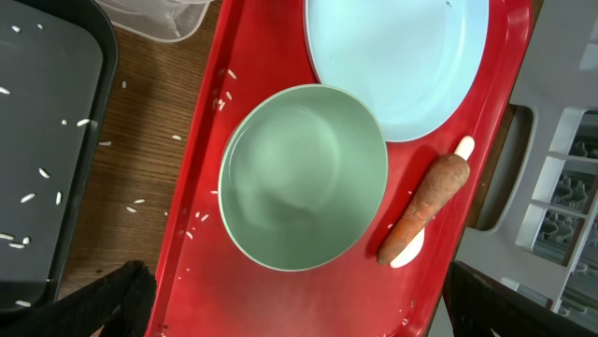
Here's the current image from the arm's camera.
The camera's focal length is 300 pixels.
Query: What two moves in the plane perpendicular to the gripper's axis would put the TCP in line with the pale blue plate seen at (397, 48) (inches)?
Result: Right: 3.2 inches and up: 2.1 inches.
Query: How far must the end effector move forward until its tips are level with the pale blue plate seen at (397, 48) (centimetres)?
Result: About 20.1 centimetres.
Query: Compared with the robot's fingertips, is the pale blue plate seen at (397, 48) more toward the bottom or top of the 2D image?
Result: Top.
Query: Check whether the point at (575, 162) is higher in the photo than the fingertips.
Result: Yes.
